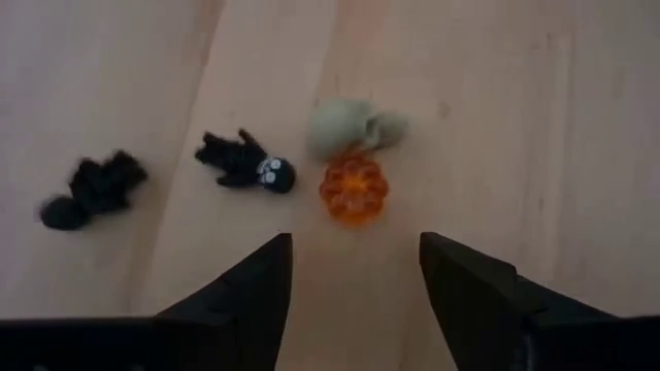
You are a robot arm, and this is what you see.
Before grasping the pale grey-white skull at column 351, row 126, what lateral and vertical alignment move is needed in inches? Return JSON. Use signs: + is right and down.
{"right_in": -0.2, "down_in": -1.4}
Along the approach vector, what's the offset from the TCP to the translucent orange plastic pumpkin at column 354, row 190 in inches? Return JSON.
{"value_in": 0.5}
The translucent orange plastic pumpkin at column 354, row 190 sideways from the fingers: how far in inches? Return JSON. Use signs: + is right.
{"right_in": -0.1}
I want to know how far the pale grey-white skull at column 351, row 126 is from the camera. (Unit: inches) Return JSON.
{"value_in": 4.4}
